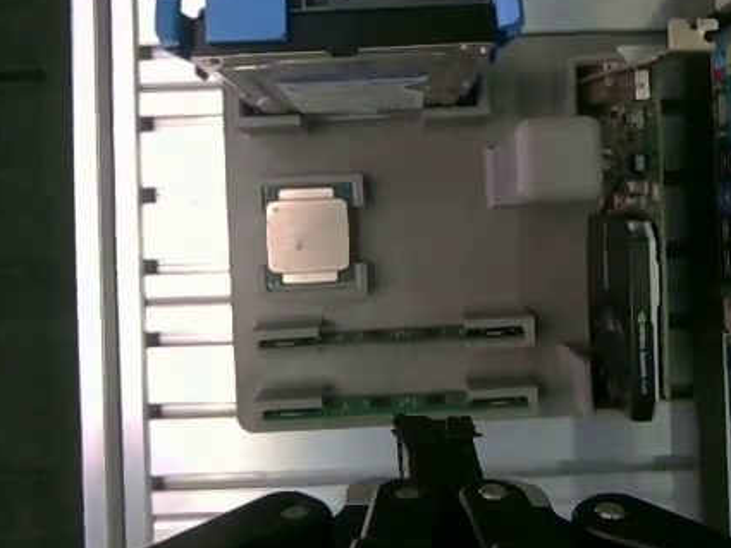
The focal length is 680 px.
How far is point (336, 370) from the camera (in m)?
0.366
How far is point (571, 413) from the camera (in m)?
0.367
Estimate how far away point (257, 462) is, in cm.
37.2
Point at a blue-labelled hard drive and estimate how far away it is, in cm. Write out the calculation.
Position in the image: (310, 52)
Edges: (171, 50), (505, 45)
Size in pixels = √((505 − 171)² + (50 − 45)²) = 334 px
True size ≈ 11.1 cm
Distance from the camera = focal length × true size / size in pixels = 680 × 11.1 / 334 = 22.6 cm
